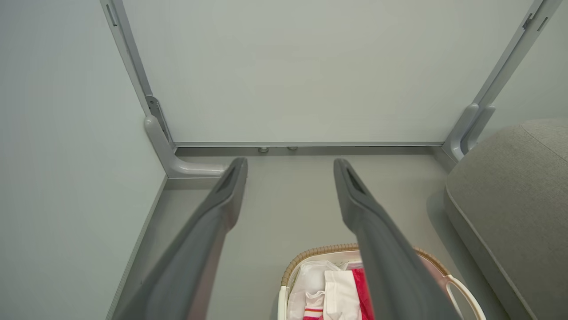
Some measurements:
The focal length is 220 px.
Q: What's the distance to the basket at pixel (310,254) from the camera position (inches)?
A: Approximately 14.6 in.
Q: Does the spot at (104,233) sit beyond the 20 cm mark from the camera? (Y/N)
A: Y
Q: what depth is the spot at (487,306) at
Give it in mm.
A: Maybe 447 mm.
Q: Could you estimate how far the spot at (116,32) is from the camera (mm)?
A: Roughly 362 mm.
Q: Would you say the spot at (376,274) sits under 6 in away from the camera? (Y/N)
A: Y
